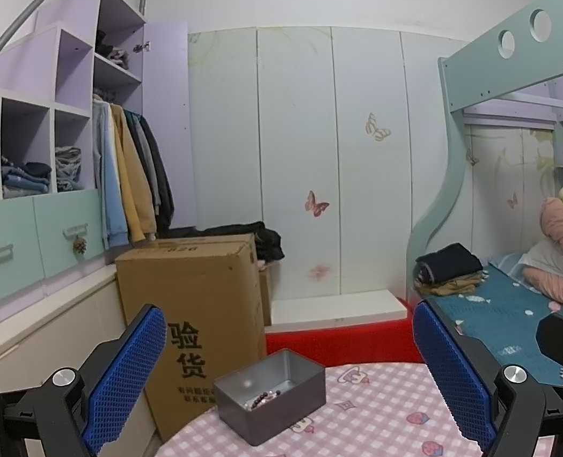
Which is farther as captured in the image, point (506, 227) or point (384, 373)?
point (506, 227)

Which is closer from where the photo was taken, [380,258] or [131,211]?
[131,211]

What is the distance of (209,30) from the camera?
1.550m

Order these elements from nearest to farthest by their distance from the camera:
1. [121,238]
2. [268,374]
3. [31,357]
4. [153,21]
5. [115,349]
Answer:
[115,349]
[268,374]
[31,357]
[121,238]
[153,21]

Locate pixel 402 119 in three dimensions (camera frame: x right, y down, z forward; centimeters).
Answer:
(64.5, -57.9, 162.6)

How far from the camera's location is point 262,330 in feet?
4.136

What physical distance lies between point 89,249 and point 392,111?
5.120ft

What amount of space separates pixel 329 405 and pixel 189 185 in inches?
53.60

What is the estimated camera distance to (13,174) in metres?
0.667

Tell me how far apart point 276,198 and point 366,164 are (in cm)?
50.2

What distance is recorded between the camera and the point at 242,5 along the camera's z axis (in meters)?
1.530

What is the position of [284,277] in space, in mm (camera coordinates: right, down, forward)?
(17, 258, 1752)

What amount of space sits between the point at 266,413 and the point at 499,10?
2.529 meters

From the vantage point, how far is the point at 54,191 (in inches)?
33.69

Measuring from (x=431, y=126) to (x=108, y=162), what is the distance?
1.591 metres

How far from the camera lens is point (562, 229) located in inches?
45.90

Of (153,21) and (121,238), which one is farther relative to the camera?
(153,21)

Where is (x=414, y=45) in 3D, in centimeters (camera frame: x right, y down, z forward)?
(75.0, -103.1, 155.8)

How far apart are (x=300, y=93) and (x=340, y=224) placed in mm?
712

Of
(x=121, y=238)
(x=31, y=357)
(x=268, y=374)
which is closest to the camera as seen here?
(x=268, y=374)

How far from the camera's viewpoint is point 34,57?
0.782 meters

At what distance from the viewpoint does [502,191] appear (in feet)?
5.468

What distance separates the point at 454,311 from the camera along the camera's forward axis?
50.52 inches
